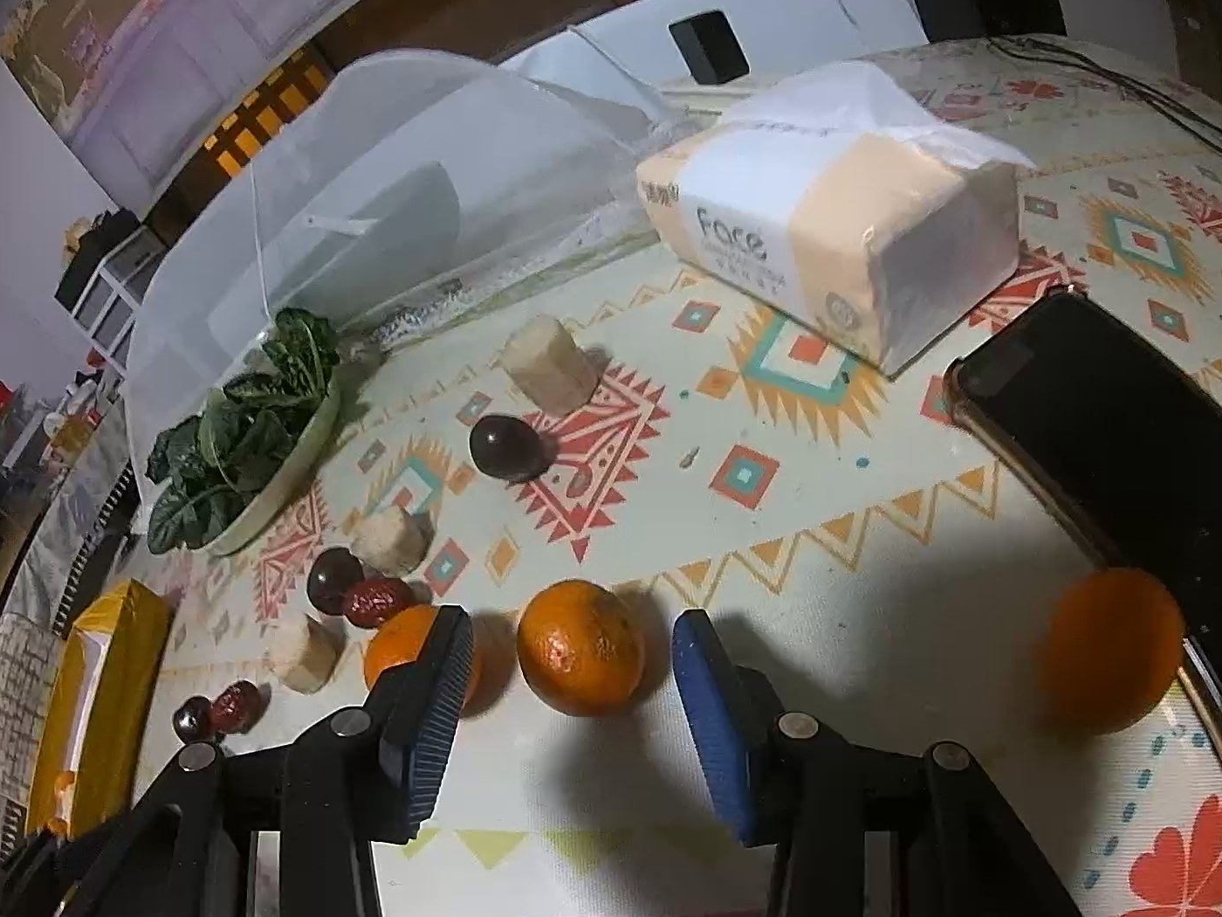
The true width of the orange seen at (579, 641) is 0.031 metres.
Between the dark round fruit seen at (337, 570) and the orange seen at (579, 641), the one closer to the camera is the orange.
